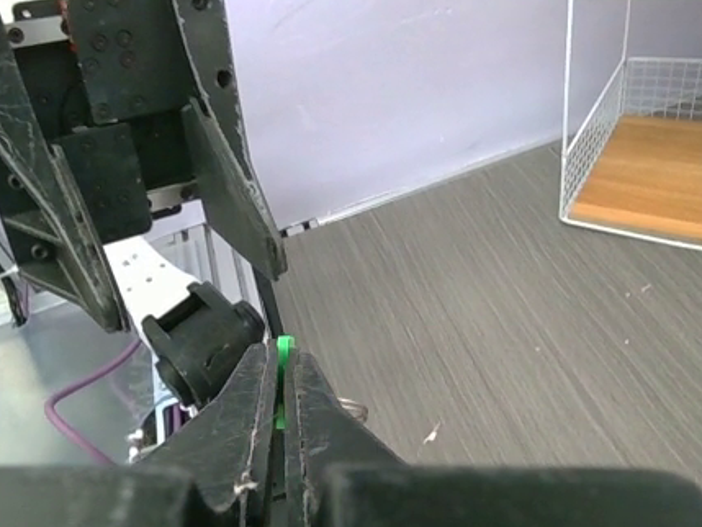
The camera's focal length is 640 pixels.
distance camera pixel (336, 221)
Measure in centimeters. Pixel (336, 221) sits about 77.4 cm away.
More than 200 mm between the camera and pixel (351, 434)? nope
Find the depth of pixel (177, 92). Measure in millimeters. Around 264 mm.
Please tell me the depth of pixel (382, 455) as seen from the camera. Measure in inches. 3.3 in or so.
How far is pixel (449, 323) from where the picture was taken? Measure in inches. Close to 24.6 in.
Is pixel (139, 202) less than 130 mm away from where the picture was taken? nope
